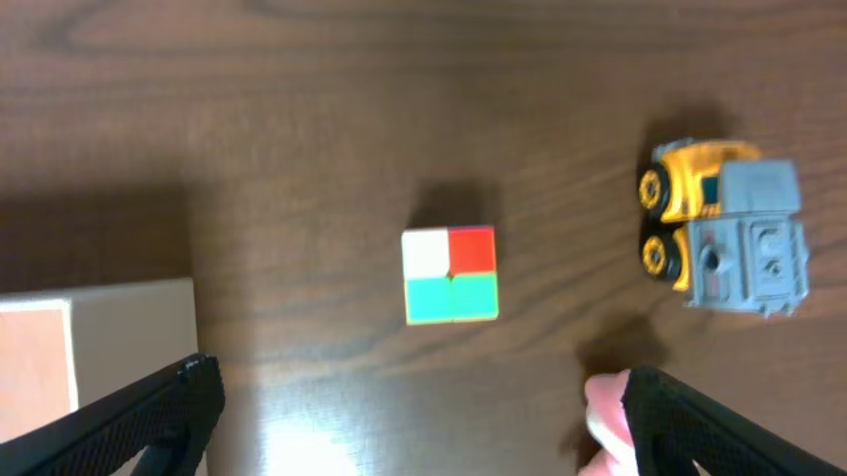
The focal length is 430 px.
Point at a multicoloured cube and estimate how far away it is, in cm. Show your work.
Location: (447, 253)
Edges: (447, 227), (453, 322)
Size in the image = √((453 − 447)² + (322 − 227)²) = 95 px
Real size ≈ 5.2 cm
Distance from the camera = focal length × real size / size in the image = 430 × 5.2 / 95 = 23.5 cm
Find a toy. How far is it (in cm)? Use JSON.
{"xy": [731, 258], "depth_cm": 22.2}
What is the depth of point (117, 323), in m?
0.206
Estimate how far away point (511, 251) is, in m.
0.284
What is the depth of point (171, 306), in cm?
25.3
